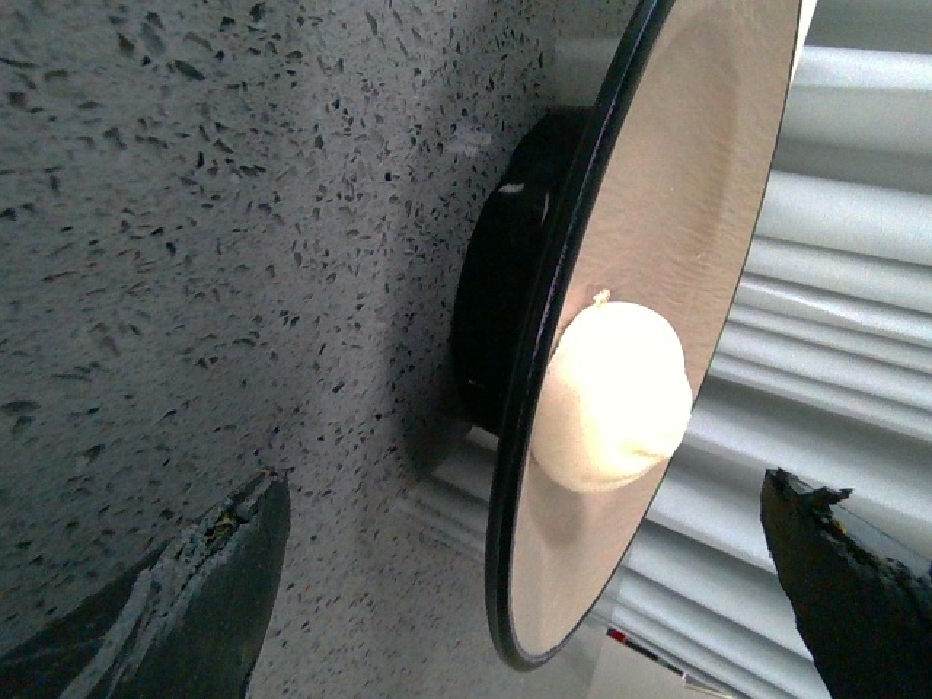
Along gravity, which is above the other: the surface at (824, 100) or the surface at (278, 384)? Of the surface at (824, 100) and the surface at (278, 384), the surface at (824, 100) is higher.
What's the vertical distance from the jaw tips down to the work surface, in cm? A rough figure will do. The tool tip's height over the work surface is 5cm.
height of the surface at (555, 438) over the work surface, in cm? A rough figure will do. Measured up from the work surface, the surface at (555, 438) is at 3cm.
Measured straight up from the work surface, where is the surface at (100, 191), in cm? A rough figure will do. Measured up from the work surface, the surface at (100, 191) is at 0cm.
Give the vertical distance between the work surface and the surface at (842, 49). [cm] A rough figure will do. Measured up from the work surface, the surface at (842, 49) is at 5cm.
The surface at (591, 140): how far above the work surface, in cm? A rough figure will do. The surface at (591, 140) is 5cm above the work surface.
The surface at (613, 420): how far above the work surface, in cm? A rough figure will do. Relative to the work surface, the height of the surface at (613, 420) is 5cm.
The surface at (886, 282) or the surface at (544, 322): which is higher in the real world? The one that's higher is the surface at (886, 282).
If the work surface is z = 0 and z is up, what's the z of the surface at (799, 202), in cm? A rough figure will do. Measured up from the work surface, the surface at (799, 202) is at 5cm.
